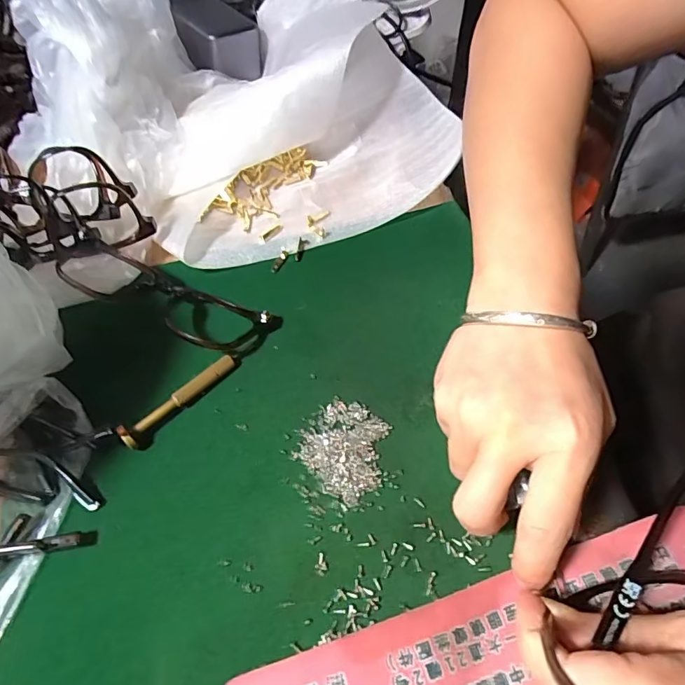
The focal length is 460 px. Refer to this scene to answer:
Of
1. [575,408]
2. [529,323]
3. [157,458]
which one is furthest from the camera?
[157,458]

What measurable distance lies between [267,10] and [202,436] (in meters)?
0.402

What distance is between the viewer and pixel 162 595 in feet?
0.725

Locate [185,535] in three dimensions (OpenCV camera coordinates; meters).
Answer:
(-0.080, 0.098, 0.235)

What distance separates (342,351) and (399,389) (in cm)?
4.3

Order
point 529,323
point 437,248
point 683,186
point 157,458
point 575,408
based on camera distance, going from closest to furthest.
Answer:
point 575,408, point 529,323, point 157,458, point 437,248, point 683,186

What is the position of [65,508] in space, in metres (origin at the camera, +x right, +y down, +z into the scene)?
(-0.148, 0.089, 0.247)

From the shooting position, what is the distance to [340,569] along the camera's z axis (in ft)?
0.728

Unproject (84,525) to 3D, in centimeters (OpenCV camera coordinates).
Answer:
(-13.5, 9.6, 24.2)

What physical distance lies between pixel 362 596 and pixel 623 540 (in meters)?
0.121

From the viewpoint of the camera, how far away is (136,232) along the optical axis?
1.045 ft

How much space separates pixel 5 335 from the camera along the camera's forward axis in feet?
0.740

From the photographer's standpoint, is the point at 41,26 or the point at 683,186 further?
the point at 683,186

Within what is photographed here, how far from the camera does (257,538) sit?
232 millimetres

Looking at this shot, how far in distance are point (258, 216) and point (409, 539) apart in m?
0.254

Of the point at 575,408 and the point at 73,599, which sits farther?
the point at 73,599

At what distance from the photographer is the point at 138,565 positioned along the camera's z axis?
229 mm

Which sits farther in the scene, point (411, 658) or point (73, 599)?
point (73, 599)

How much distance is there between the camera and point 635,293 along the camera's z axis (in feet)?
4.316

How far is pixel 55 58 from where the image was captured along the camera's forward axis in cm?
34.1

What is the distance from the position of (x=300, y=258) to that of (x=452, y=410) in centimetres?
17.3

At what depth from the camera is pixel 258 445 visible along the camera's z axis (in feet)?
0.848

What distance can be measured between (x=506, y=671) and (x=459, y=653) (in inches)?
0.77
